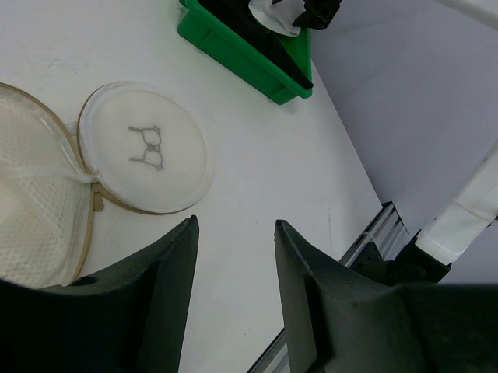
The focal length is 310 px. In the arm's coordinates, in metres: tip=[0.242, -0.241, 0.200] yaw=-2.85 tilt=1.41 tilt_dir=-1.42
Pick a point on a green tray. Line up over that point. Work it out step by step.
Green tray: pixel (199, 26)
Spot straight below the gripper: (105, 277)
Error right in the image ≈ 0.036 m
Error up in the image ≈ 0.338 m
Image right, in the arm's axes = (cos(yaw), sin(yaw)) = (cos(-2.85), sin(-2.85)) = (-0.958, -0.287)
Image up, in the arm's axes = (-sin(yaw), cos(yaw)) = (0.287, -0.958)
Move = error right · image right + error up · image up = 0.036 · (-0.958, -0.287) + 0.338 · (0.287, -0.958) = (0.063, -0.334) m
Target = tip + move = (0.242, -0.241) + (0.063, -0.334) = (0.305, -0.575) m
Length of the move = √(0.063² + (-0.334)²) = 0.340 m
Lined up already (within 0.02 m)? 0.340 ≥ 0.02, so no
